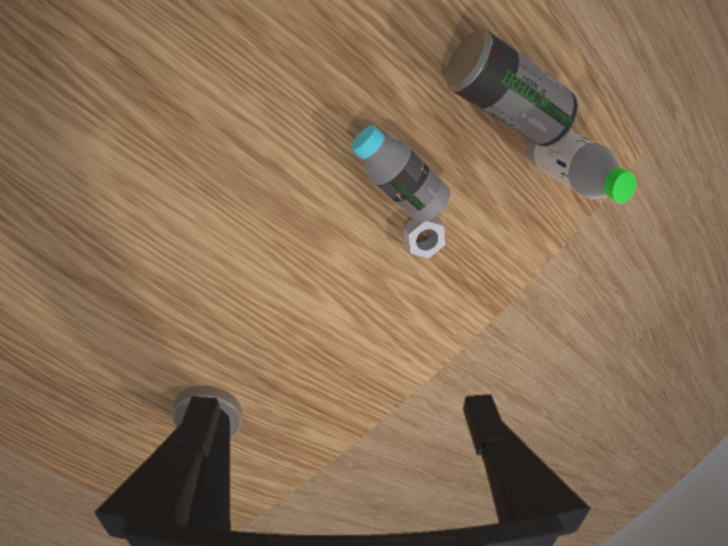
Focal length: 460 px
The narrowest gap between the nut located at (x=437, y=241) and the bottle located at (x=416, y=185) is 0.01 m.
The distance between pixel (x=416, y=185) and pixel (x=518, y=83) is 0.13 m.
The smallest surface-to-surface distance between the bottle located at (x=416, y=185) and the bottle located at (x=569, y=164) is 0.11 m.
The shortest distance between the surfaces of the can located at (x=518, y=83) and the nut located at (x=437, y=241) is 0.12 m.
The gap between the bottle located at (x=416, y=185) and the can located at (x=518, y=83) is 0.06 m.
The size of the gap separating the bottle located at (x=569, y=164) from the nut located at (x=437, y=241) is 0.12 m.
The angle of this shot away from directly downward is 33°.
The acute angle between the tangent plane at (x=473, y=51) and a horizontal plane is 90°.
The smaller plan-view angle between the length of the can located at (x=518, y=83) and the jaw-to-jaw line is 27°.
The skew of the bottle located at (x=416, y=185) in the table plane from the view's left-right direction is 45°.
